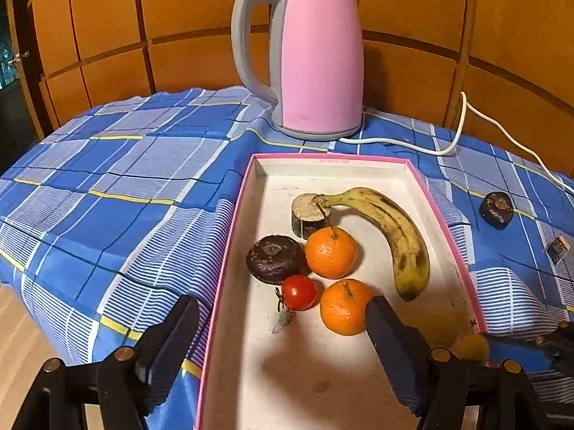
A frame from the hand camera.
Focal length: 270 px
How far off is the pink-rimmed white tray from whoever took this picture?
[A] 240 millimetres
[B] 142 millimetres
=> [B] 142 millimetres
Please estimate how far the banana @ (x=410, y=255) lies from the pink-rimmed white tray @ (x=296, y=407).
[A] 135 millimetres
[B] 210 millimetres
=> [A] 135 millimetres
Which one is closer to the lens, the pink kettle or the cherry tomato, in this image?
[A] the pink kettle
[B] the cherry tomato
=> [B] the cherry tomato
